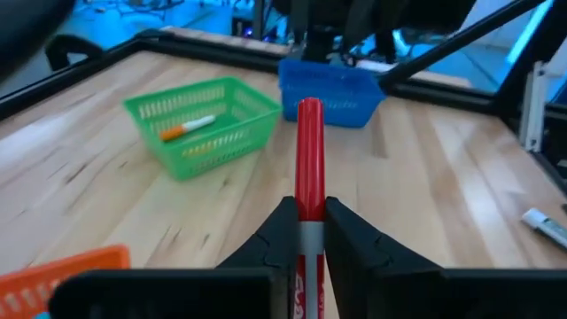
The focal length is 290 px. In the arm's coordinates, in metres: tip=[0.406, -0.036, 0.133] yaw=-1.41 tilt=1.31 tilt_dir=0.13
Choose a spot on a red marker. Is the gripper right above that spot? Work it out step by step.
Red marker: pixel (309, 159)
Spot straight below the gripper: (311, 212)
Offset right in the image: about -0.003 m
Offset up in the image: about 0.008 m
Image right, in the arm's axes = (cos(yaw), sin(yaw)) = (cos(-1.41), sin(-1.41)) = (0.160, -0.987)
Image up, in the arm's axes = (-sin(yaw), cos(yaw)) = (0.987, 0.160)
Move = offset right * image right + offset up * image up = -0.003 * (0.160, -0.987) + 0.008 * (0.987, 0.160) = (0.007, 0.004) m
Target = tip + move = (0.406, -0.036) + (0.007, 0.004) = (0.413, -0.032) m
Distance to move = sqrt(0.007^2 + 0.004^2) = 0.008 m
Lined up (within 0.02 m)? 0.008 < 0.02, so yes
